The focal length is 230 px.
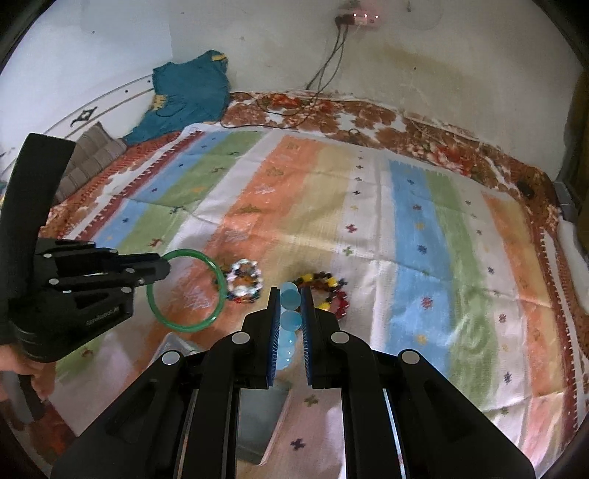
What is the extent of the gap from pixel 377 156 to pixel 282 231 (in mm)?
410

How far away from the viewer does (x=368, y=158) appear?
585mm

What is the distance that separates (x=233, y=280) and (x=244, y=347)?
0.266 meters

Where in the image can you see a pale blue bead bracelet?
(289, 319)

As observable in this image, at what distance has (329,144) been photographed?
62.4 cm

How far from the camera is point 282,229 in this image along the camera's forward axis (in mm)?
393

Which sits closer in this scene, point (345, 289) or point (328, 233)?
point (345, 289)

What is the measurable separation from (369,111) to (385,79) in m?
0.174

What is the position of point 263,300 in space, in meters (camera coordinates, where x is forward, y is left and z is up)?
(0.309, 0.043, -0.083)

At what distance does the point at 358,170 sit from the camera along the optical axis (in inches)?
20.97

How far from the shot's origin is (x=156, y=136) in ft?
2.260

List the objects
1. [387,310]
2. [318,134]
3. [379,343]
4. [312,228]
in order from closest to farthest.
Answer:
[379,343] → [387,310] → [312,228] → [318,134]

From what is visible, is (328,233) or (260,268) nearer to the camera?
(260,268)

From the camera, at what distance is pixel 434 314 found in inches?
11.20

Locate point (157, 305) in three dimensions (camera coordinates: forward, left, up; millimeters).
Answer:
(280, 201, -94)

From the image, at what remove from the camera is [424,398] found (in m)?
0.042

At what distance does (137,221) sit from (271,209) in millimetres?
293

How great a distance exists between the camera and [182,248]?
1.174 feet
